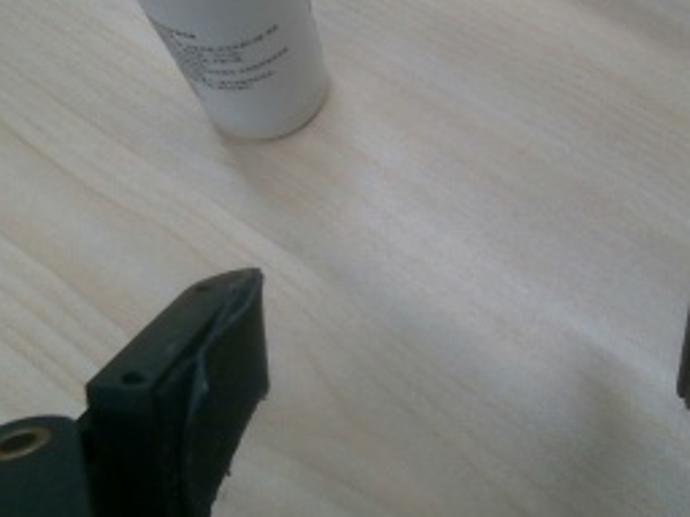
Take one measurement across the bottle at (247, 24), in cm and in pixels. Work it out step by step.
True span ~ 2.7 cm
Opposite edges: (166, 45), (311, 9)
Span in pixels = sqrt((311 - 166)**2 + (45 - 9)**2) = 149 px
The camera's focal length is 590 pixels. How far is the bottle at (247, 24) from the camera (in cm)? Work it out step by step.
Distance from the camera = focal length * true span / span in pixels = 590 * 2.7 / 149 = 10.7 cm
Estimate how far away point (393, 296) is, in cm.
12.7
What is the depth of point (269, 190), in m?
0.135
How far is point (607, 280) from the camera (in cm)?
12.8
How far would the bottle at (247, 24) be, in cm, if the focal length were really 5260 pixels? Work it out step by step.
Distance from the camera = focal length * true span / span in pixels = 5260 * 2.7 / 149 = 95.3 cm
